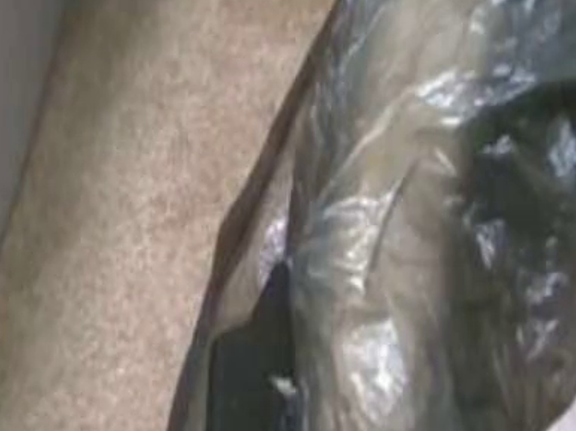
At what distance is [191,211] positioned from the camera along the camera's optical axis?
62.4 cm

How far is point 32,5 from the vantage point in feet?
2.132

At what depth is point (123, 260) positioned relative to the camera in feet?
1.964

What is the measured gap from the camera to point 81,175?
2.135 feet

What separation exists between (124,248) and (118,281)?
27 mm

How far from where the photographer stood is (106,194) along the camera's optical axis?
0.637 meters

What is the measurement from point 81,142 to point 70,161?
0.063ft

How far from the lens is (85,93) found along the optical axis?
70.6 cm

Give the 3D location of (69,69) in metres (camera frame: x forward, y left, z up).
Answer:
(0.724, 0.217, 0.108)

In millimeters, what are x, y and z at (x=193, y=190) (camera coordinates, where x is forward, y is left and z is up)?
(636, 83, 16)

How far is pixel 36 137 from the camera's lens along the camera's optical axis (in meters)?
0.673

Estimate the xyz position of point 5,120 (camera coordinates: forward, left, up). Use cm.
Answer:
(60.2, 23.6, 6.0)

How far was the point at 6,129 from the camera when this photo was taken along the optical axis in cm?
60.7

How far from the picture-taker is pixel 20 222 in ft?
2.040
